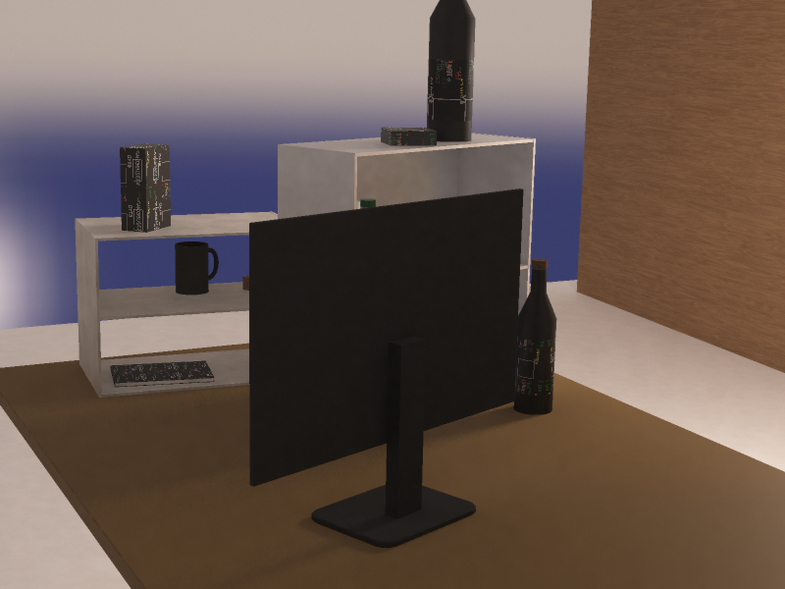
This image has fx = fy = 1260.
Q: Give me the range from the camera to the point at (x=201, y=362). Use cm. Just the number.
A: 274
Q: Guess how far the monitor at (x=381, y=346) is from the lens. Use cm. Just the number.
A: 185
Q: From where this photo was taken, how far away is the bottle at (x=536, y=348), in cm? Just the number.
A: 244
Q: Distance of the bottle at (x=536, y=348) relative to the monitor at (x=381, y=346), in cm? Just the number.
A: 66
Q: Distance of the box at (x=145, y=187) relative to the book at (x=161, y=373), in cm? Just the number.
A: 40
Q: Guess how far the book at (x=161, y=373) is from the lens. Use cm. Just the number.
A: 265
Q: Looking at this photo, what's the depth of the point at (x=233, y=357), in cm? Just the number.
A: 283
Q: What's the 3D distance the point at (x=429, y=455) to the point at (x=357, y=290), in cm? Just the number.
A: 52
